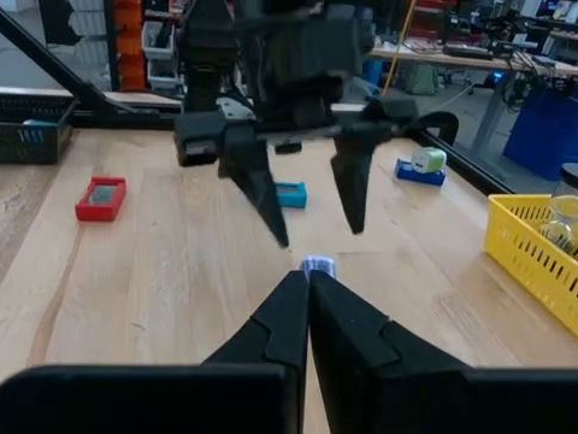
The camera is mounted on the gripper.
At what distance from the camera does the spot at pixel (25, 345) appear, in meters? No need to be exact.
0.25 m
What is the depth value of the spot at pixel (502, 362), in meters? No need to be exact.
0.30 m
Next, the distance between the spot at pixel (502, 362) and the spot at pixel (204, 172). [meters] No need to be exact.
0.36 m
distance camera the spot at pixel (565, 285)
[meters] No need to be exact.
0.32 m
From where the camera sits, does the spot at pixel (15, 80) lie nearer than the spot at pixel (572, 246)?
no
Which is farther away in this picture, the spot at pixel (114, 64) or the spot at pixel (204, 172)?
the spot at pixel (114, 64)
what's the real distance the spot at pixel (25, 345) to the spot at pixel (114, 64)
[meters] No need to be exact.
2.35 m
